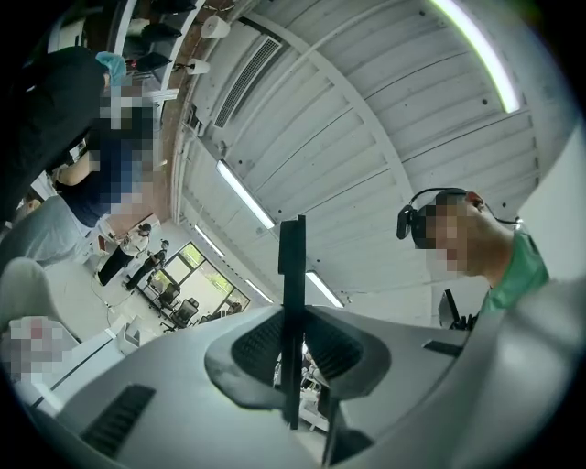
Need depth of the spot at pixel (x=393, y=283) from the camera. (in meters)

2.227 meters

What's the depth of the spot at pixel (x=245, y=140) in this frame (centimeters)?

182.6 centimeters

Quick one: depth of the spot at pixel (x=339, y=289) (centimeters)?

305.0 centimeters

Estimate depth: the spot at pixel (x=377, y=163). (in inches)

52.1 inches

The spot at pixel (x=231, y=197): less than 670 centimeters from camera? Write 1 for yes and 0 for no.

1

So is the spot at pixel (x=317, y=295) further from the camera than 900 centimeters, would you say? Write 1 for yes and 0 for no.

0

